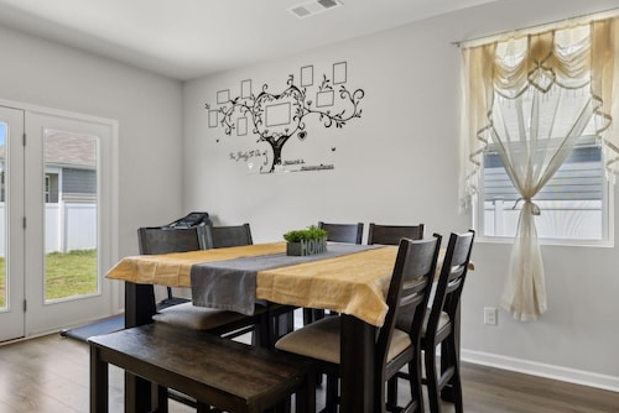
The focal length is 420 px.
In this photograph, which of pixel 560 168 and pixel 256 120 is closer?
pixel 560 168

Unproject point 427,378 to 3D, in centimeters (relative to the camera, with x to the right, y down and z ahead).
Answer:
(53, 78, 189)

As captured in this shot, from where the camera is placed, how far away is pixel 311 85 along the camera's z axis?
155 inches

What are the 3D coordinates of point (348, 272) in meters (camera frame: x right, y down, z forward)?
(0.15, 0.26, 1.66)

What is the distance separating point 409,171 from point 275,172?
1.39 meters

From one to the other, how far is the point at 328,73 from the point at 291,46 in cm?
43

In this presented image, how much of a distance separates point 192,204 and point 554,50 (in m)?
3.75

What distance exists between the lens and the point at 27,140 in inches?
144

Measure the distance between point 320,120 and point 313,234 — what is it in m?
1.83

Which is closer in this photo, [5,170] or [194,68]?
[5,170]

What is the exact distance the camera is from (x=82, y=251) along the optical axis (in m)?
4.08

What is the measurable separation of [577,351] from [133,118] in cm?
441

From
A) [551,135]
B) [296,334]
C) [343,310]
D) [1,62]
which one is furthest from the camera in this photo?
[1,62]

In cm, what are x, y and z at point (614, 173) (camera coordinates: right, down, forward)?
(188, -20, 260)

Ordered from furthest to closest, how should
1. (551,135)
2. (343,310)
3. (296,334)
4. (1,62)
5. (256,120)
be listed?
1. (256,120)
2. (1,62)
3. (551,135)
4. (296,334)
5. (343,310)

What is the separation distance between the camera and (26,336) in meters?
3.62

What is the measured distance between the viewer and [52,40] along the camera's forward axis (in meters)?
3.77

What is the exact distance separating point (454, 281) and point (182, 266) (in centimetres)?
129

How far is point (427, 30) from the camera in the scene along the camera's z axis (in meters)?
3.31

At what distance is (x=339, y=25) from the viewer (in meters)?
3.47

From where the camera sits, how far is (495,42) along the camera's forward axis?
2.97m

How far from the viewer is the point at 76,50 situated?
3.97 m

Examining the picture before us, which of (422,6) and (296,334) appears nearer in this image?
(296,334)
